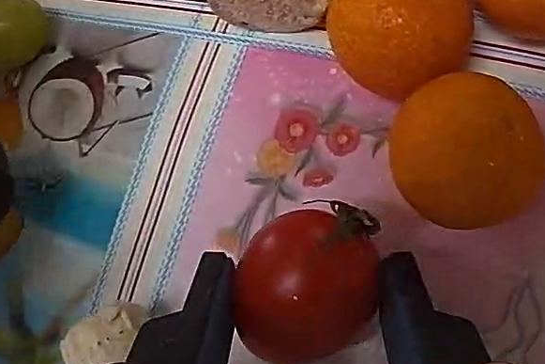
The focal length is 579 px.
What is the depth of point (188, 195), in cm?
15.8
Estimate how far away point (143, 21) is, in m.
0.183
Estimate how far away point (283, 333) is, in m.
0.105
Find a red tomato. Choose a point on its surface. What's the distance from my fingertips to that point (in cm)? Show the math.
Where the fingertips would meet: at (308, 280), depth ≈ 12.9 cm
Red tomato: at (308, 299), depth ≈ 10.3 cm
Forward = object depth − fingertip depth = 10.3 − 12.9 = -2.6 cm
Right of the fingertips ≈ 0.0 cm
Down from the fingertips ≈ -0.4 cm
Straight-line distance = √(forward² + right² + down²) = √((-2.6)² + 0.0² + (-0.4)²) = 2.6 cm
